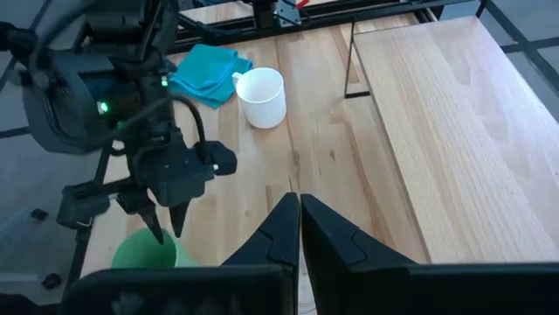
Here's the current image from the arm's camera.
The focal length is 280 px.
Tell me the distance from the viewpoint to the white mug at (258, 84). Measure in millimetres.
537 millimetres

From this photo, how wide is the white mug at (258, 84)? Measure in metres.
0.08 metres

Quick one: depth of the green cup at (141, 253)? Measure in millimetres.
385 millimetres

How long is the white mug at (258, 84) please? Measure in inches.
4 inches

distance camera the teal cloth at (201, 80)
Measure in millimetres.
640 millimetres

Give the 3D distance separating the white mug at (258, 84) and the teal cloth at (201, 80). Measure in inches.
7 inches

